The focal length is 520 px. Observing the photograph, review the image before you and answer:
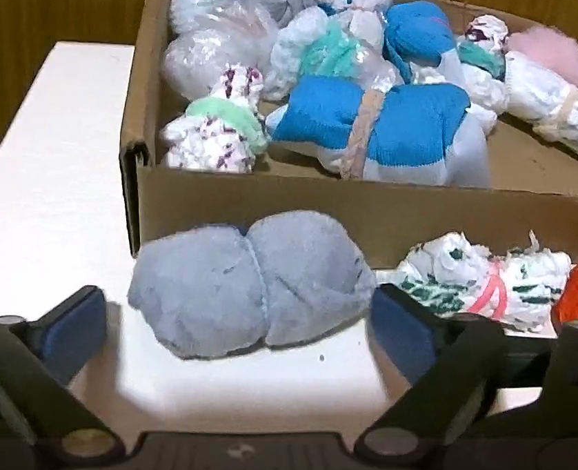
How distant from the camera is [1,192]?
189 millimetres

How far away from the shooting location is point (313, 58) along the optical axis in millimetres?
244

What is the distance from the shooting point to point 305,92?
0.206m

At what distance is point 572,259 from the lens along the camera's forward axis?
204mm

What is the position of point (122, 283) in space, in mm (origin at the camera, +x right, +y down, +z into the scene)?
(-57, 18, 171)

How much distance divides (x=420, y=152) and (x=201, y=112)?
0.286 feet

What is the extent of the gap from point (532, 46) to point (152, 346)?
288 mm

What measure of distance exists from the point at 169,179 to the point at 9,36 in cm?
27.4

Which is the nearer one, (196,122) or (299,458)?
(299,458)

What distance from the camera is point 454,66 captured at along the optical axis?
0.870ft

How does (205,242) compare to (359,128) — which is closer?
(205,242)

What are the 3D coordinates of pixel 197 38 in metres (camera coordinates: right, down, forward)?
(-0.043, -0.093, 0.226)

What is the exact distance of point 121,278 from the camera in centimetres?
17.3

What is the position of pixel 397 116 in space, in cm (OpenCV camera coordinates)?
(4.3, -4.5, 19.3)

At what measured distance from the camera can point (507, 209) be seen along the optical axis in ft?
0.571

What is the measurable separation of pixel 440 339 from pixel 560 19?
0.386 m

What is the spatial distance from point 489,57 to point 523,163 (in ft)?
0.215

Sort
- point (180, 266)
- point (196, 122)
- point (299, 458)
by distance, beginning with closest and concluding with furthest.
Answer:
point (299, 458)
point (180, 266)
point (196, 122)

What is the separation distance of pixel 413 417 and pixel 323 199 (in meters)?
0.097

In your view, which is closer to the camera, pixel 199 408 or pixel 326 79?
pixel 199 408

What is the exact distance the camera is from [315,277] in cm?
14.3

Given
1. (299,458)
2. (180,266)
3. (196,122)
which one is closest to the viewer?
(299,458)

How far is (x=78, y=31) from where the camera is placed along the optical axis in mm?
325
